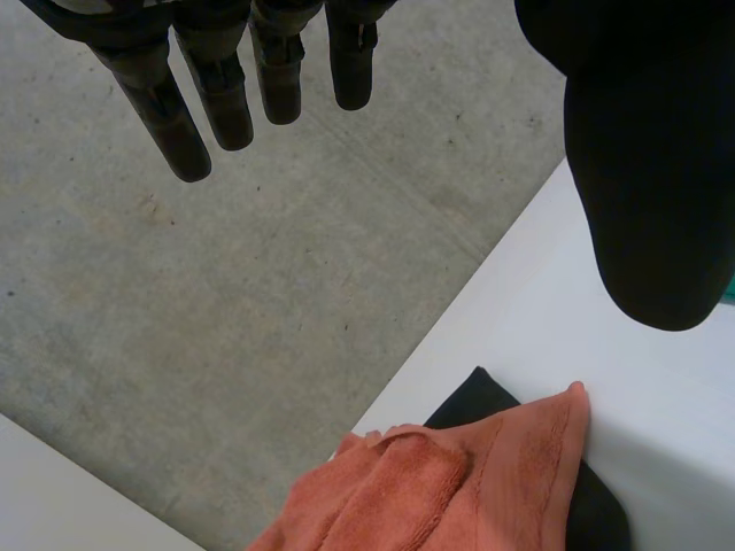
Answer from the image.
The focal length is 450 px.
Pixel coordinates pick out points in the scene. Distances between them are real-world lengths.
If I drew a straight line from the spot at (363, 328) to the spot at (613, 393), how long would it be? 15.9 inches
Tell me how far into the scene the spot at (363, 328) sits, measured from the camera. 25.7 inches
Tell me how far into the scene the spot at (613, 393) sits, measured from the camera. 11.2 inches
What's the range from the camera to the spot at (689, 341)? 10.4 inches
